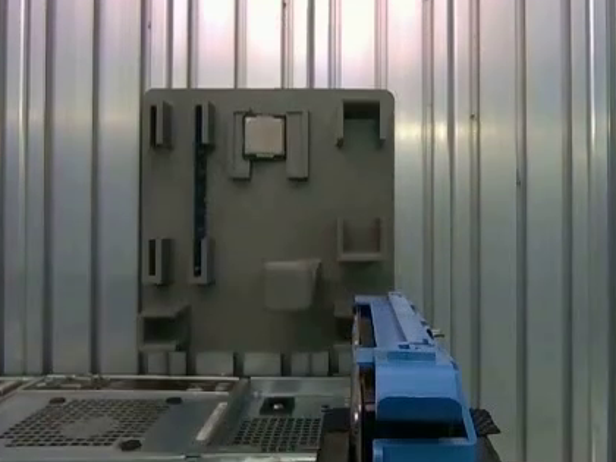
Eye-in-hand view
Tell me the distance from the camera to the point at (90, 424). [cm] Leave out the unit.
38.2
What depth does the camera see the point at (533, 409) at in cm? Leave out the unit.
48.0
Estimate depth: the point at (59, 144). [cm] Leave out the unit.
50.5
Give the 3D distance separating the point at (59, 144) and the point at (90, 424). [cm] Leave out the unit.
24.1
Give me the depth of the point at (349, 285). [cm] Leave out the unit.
48.3
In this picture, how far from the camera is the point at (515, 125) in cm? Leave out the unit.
47.9
